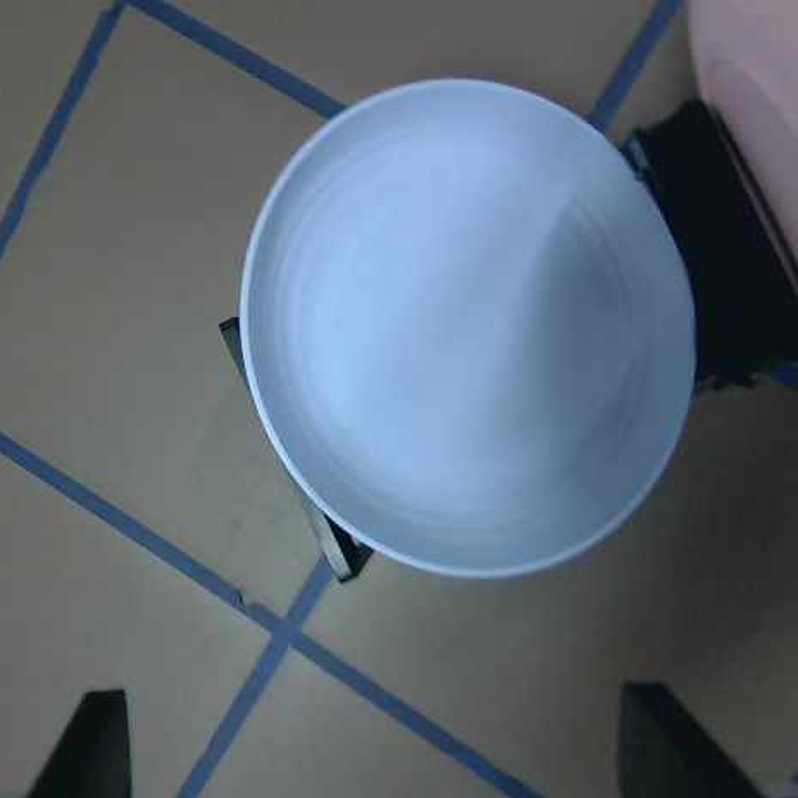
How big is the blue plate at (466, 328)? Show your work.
Actual size ~ 20.2 cm
Opposite edges: (355, 106), (578, 553)
Apparent size = sqrt((578 - 355)**2 + (553 - 106)**2) = 500 px
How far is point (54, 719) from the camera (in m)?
0.450
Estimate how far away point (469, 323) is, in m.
0.363
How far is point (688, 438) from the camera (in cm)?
38.1
